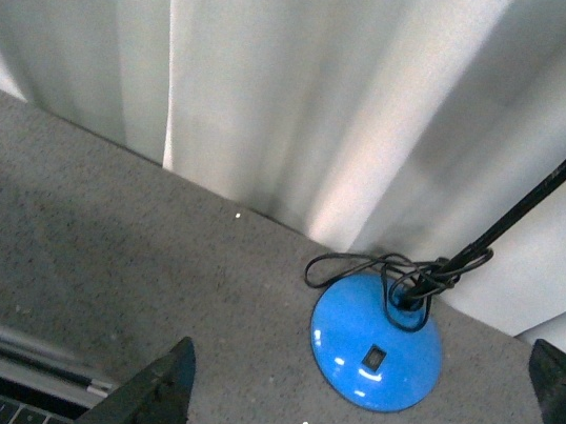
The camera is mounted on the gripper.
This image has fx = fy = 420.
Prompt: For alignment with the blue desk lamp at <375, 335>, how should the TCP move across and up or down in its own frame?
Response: Right by 41 mm, down by 186 mm

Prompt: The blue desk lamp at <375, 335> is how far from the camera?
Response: Around 384 mm

